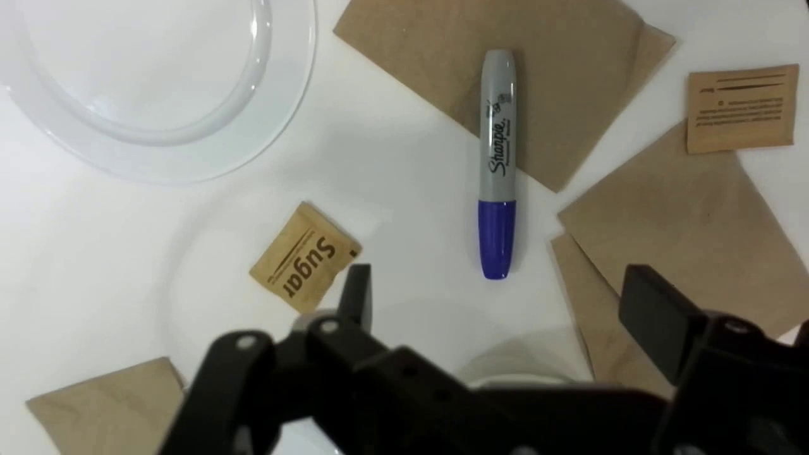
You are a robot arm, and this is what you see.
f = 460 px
### will need to grip the marker, how wide is it
Measure in inches.
Approx. 0.8 in

### Tell me the distance from the camera to the marker. Measure in inches.
Approx. 10.7 in

### What does the marker measure lengthwise (inches)?
Approx. 5.4 in

